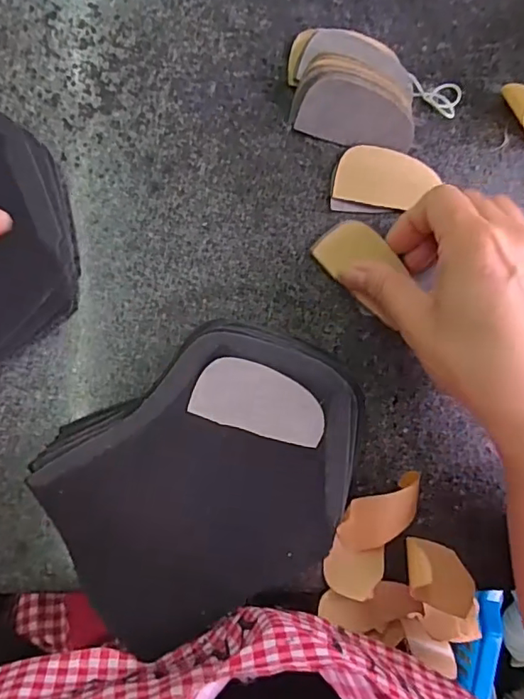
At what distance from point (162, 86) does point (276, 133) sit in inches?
2.83

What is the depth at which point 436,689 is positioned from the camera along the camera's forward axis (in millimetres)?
268

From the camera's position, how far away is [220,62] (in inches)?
12.44

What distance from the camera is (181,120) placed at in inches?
12.27

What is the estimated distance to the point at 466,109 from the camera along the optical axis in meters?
0.335

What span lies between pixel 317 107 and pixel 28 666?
0.330 m

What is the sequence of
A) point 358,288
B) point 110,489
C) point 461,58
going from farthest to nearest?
point 461,58 > point 358,288 > point 110,489

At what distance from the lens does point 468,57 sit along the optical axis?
1.105 feet

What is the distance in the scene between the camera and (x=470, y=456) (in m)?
0.328

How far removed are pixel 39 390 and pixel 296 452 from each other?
5.76 inches

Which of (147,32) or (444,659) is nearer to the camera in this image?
(147,32)

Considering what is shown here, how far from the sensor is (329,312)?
319 mm

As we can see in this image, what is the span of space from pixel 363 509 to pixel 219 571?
88 mm

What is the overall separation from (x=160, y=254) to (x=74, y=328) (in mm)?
65

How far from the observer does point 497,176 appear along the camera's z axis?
0.337 m

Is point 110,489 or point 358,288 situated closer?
point 110,489

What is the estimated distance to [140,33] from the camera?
12.25 inches

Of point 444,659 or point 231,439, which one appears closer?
point 231,439

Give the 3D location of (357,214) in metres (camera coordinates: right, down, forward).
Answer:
(0.058, -0.082, 0.323)

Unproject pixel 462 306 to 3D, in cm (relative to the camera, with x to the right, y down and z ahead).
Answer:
(9.5, -2.0, 25.2)

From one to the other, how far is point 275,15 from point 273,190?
0.108 meters

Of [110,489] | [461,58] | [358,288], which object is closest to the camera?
[110,489]

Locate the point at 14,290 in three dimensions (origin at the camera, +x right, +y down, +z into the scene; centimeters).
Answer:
(-13.3, -3.2, 28.4)
